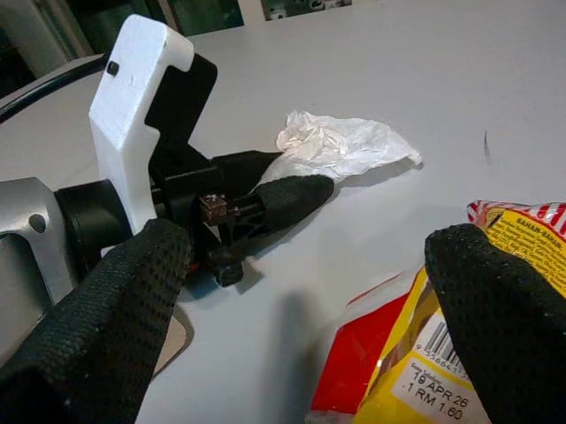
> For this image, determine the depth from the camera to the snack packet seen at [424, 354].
11 cm
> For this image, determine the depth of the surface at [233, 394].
13 cm
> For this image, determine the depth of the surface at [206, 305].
17 cm
